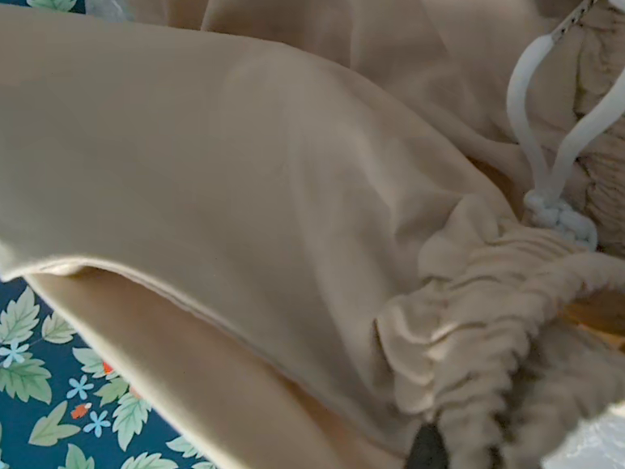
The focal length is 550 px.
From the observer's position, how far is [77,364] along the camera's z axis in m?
0.930

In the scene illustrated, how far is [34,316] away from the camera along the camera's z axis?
3.063ft

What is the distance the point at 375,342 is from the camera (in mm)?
145

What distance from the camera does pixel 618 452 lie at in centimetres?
23.1

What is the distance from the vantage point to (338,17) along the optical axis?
0.231 metres

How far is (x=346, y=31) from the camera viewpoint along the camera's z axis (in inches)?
8.97
